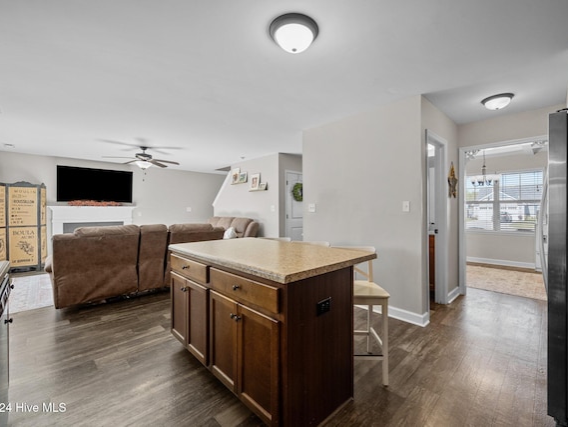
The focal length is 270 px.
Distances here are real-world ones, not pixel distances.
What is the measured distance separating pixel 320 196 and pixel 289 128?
1140 mm

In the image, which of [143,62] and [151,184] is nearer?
[143,62]

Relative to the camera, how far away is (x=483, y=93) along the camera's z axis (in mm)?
2691

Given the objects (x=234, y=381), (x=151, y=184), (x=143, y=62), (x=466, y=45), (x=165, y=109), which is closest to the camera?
(x=234, y=381)

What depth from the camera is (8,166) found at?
5.72m

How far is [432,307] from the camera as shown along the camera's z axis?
3.23 meters

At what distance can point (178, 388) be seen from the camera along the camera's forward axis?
180 cm

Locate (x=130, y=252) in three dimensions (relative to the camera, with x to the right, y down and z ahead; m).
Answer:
(-1.92, 0.49, 3.48)

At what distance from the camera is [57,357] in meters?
2.21

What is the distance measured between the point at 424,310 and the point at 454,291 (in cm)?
116

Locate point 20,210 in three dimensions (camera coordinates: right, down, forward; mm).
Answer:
(-5091, -55, 5453)

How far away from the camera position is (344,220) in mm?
3467

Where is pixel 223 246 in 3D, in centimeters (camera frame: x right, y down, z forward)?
(-48, 26, 218)

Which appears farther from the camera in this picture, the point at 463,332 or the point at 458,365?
the point at 463,332

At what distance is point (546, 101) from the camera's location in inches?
112

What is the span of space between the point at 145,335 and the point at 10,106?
305cm

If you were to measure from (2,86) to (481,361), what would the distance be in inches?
193

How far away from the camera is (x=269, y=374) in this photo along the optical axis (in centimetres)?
134

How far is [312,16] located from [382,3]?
412mm

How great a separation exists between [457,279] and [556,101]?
237cm

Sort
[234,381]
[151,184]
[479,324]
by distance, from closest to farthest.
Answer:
[234,381] → [479,324] → [151,184]

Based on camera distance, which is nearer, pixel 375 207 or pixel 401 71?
pixel 401 71

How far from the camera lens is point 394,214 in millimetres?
2954
